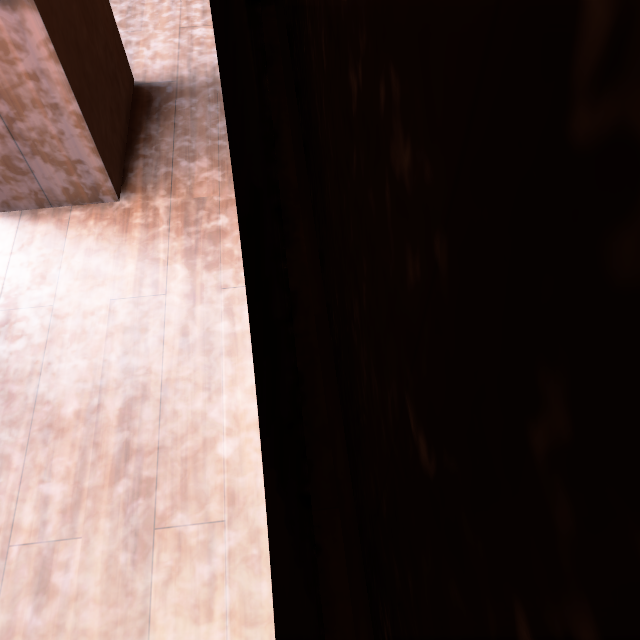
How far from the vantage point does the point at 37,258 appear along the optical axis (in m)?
1.406

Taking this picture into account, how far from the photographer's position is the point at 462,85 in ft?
0.764

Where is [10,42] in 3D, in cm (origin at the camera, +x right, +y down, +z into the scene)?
(-61.9, -55.5, 113.8)

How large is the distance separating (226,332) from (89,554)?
51.0 centimetres

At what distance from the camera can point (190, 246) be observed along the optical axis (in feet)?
4.656

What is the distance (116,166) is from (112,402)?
0.677 m

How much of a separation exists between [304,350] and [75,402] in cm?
49.0

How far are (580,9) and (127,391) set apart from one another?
3.864 feet

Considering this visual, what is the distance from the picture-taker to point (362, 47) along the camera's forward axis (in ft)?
1.521

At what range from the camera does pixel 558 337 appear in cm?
17.1

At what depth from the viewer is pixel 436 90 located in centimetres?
27.0

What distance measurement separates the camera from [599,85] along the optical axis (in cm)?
13.6

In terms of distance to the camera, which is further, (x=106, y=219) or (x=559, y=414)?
(x=106, y=219)

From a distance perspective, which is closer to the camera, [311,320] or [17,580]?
[17,580]

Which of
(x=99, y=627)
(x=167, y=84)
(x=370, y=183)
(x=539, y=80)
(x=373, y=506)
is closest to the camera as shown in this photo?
(x=539, y=80)

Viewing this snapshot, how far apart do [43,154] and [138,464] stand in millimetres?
787

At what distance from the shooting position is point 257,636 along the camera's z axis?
0.940 metres

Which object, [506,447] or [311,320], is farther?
[311,320]

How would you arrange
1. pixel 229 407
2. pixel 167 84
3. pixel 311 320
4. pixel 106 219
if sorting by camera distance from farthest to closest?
pixel 167 84 > pixel 106 219 > pixel 311 320 > pixel 229 407

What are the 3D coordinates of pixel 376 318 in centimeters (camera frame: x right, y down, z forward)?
(5.4, -0.1, 54.0)

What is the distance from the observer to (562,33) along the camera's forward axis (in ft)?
0.494

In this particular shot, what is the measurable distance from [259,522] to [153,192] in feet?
3.040

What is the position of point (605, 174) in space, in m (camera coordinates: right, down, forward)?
(0.069, -0.035, 0.137)
